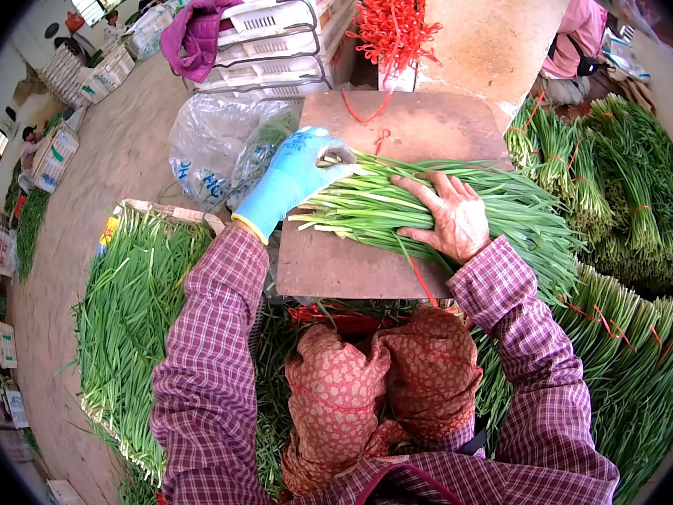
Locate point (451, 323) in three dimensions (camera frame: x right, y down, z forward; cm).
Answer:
(19.9, 12.5, 40.8)

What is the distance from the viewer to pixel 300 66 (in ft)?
1.768

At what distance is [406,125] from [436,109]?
0.287ft

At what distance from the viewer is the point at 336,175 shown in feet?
1.002

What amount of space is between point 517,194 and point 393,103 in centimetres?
30.7

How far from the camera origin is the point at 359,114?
0.466 m

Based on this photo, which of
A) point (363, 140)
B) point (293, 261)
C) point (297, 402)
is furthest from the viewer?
point (363, 140)

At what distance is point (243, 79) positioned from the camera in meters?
0.576

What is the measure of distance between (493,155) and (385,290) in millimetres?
333

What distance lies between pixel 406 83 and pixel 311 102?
232 mm

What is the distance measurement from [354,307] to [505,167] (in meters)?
0.499

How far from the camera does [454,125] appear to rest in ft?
1.415

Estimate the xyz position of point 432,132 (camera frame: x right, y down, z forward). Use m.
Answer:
(0.185, -0.231, 0.433)

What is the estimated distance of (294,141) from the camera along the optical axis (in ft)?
0.890

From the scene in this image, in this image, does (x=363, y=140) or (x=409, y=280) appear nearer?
(x=409, y=280)

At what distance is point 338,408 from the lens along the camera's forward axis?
0.293 meters

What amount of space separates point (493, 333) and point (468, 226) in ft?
0.528

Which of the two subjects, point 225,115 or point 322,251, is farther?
point 225,115

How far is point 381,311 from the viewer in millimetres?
688

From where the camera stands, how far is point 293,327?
2.265 feet

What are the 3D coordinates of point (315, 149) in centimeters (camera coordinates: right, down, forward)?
(-2.4, -11.5, 27.2)

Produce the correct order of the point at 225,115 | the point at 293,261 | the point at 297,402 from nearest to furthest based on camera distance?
the point at 297,402 < the point at 293,261 < the point at 225,115

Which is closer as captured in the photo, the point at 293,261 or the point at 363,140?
the point at 293,261
